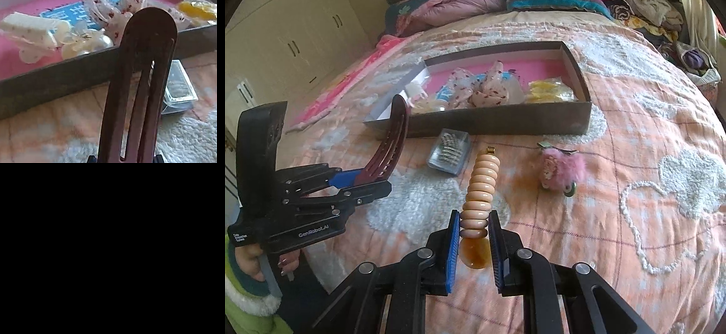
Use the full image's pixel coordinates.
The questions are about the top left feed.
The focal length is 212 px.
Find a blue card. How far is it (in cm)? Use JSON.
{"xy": [69, 14], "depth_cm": 24.2}
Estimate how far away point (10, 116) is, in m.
0.155
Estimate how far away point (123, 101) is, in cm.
11.4
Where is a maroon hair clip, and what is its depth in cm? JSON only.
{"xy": [136, 105], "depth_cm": 11.7}
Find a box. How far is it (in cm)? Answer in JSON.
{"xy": [41, 84], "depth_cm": 14.7}
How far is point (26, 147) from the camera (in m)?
0.142
